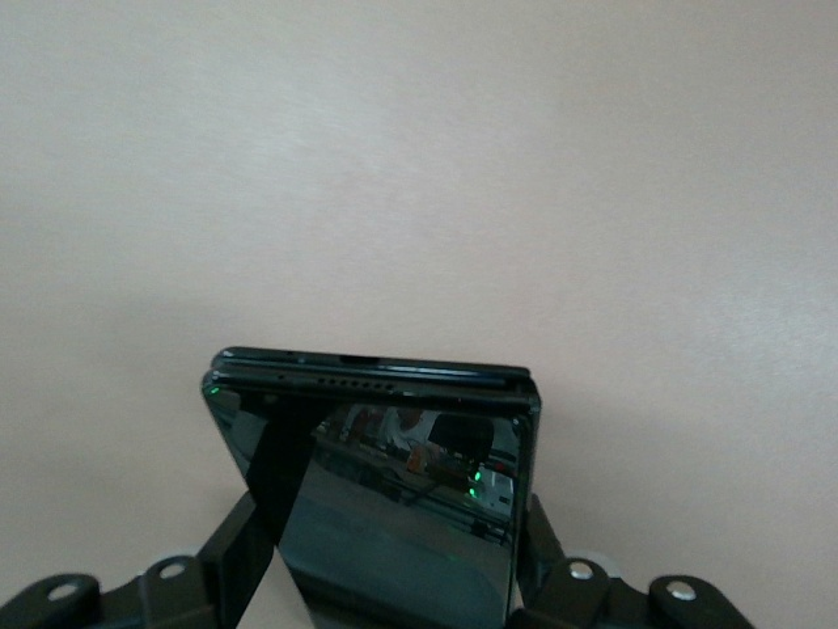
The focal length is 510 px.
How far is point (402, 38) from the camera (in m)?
0.197
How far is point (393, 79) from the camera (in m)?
0.198
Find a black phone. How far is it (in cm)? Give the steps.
Location: (388, 475)
Edges: (248, 483), (526, 503)
Span in pixels = sqrt((526 - 248)^2 + (503 - 483)^2) = 279 px
Physical span: about 7.1 cm
Distance from the camera = focal length * physical span / span in pixels = 510 * 7.1 / 279 = 13.0 cm
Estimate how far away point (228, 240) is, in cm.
20.1
